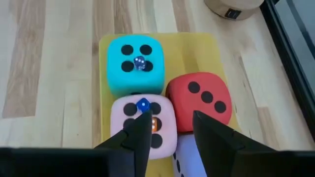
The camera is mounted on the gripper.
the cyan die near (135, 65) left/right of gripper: Left.
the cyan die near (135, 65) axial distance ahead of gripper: 108 mm.
